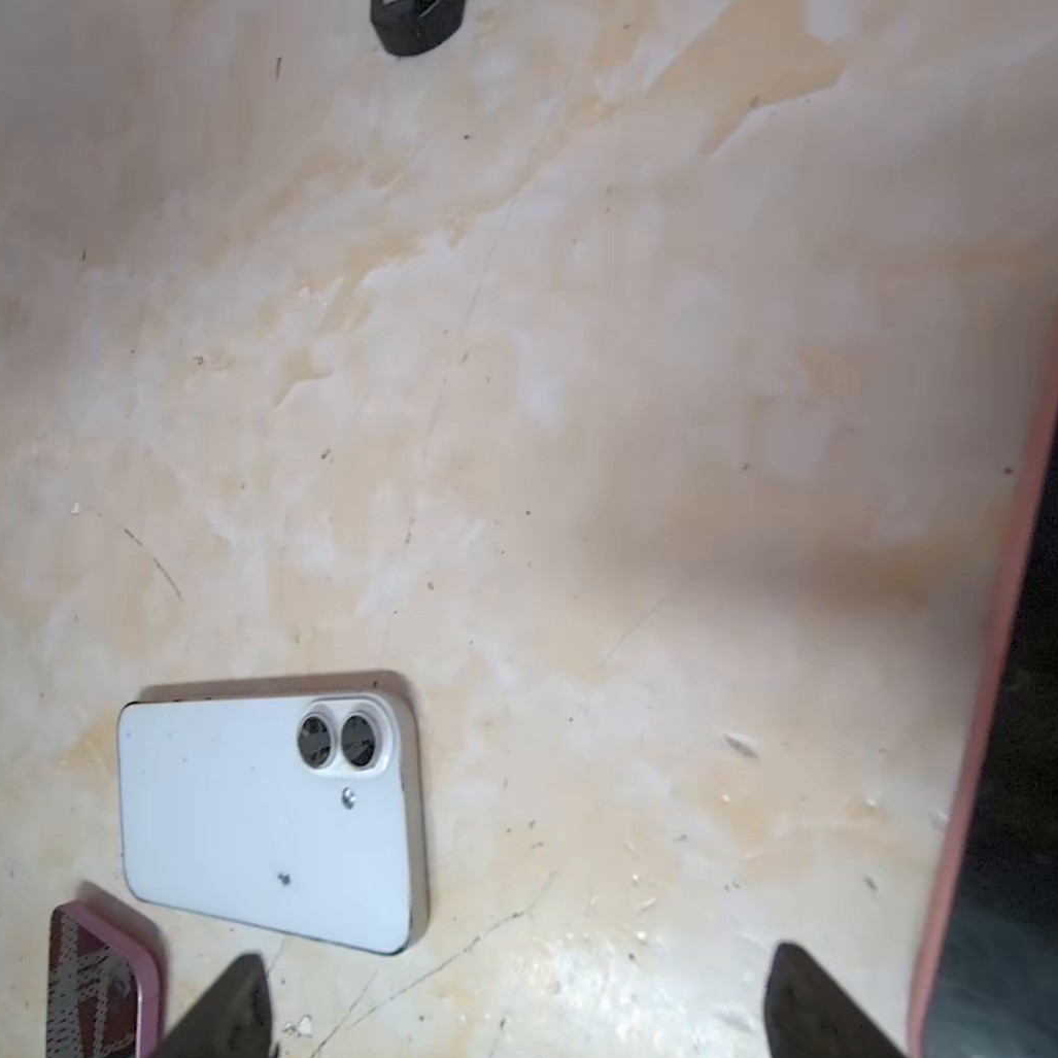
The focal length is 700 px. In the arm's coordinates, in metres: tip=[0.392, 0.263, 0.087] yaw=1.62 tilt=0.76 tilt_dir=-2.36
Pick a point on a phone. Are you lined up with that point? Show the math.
Phone: pixel (269, 787)
Where the gripper would land if lowered straight down: (681, 860)
Error right in the image ≈ -0.134 m
Error up in the image ≈ 0.004 m
Image right, in the arm's axes = (cos(yaw), sin(yaw)) = (cos(1.62), sin(1.62)) = (-0.049, 0.999)
Image up, in the arm's axes = (-sin(yaw), cos(yaw)) = (-0.999, -0.049)
Move = error right × image right + error up × image up = -0.134 × (-0.049, 0.999) + 0.004 × (-0.999, -0.049) = (0.003, -0.134) m
Target = tip + move = (0.392, 0.263) + (0.003, -0.134) = (0.395, 0.129) m
Length of the move = √(0.003² + (-0.134)²) = 0.134 m
Lined up (within 0.02 m)? 0.134 ≥ 0.02, so no
